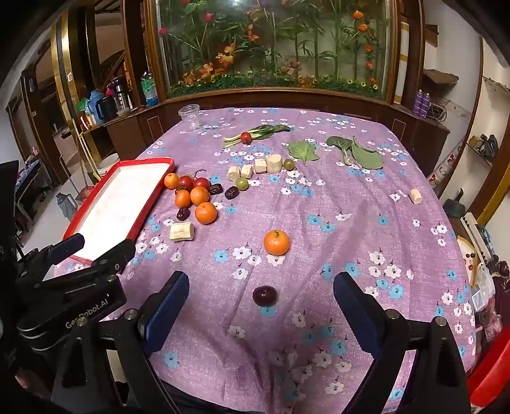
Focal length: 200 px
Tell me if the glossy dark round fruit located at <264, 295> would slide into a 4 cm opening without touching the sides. yep
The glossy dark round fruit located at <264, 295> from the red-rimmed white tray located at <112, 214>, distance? 36.4 cm
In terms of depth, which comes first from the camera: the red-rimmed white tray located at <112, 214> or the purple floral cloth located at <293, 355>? the purple floral cloth
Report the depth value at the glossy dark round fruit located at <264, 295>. 21.4 cm
